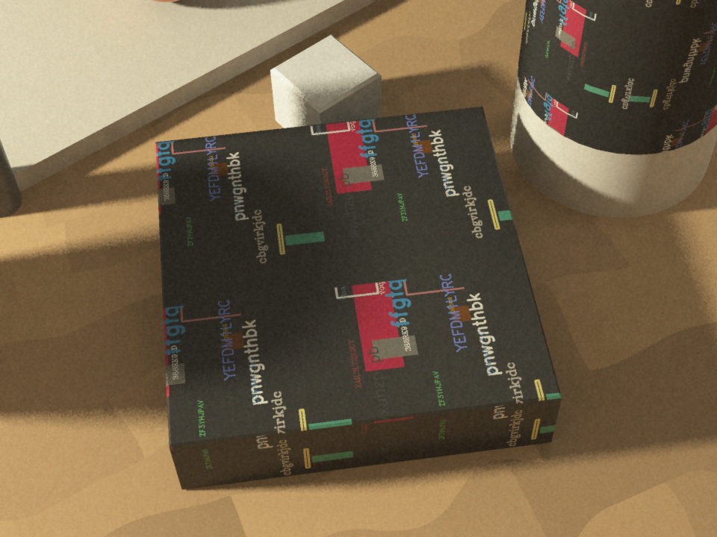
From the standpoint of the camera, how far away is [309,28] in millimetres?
573

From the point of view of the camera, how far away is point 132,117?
0.536 metres

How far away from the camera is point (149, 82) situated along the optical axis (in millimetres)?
545

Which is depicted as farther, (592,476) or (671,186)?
(671,186)

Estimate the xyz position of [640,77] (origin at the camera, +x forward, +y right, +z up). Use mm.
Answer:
(442, 104, 71)

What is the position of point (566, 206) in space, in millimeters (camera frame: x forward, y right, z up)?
(511, 89, 27)

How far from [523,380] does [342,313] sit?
70 mm

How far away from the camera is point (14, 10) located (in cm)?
57.5

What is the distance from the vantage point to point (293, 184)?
477mm

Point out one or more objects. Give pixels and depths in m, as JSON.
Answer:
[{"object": "box", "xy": [345, 300], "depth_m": 0.443}]

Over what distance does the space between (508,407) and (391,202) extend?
0.099m

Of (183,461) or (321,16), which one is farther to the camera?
(321,16)

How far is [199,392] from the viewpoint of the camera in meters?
0.420

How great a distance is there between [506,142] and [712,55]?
0.383 ft

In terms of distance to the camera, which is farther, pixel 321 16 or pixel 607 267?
pixel 321 16

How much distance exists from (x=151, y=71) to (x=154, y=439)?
0.608ft

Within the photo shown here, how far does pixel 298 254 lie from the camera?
45.6 cm

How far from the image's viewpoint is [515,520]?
1.398 feet
